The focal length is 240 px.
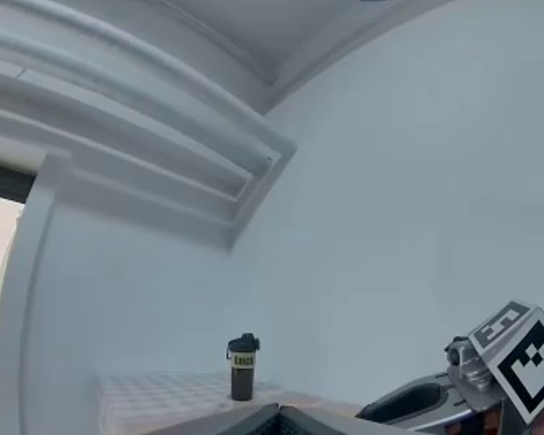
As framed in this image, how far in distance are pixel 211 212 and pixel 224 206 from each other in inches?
4.25

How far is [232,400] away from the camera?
2.065 ft

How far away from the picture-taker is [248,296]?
1157 millimetres

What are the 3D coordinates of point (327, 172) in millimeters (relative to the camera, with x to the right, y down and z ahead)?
(237, -199, 1056)

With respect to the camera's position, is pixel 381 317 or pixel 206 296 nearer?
pixel 381 317

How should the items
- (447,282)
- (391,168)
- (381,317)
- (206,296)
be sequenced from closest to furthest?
(447,282), (381,317), (391,168), (206,296)

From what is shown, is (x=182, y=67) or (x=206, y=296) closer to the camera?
(x=182, y=67)

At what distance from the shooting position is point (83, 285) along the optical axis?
872 mm

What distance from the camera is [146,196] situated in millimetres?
1208

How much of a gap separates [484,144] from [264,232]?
97.2cm

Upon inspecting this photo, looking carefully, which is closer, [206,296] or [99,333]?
[99,333]

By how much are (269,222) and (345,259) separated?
0.501 meters

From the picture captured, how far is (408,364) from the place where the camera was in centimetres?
53.8

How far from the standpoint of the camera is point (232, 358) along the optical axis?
688mm

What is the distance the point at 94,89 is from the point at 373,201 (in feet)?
3.943

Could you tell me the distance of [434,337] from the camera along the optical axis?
521 mm

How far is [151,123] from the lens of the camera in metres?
1.151

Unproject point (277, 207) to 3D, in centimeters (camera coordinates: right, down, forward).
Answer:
(2.8, -4.9, 122.6)

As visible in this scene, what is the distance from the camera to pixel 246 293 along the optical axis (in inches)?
46.14

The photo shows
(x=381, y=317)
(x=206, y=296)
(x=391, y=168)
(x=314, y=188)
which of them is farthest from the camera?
(x=206, y=296)

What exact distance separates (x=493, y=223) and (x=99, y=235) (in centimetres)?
143.9

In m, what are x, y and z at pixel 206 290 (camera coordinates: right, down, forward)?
(-0.360, 0.384, 1.261)

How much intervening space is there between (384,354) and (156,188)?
1.280 meters
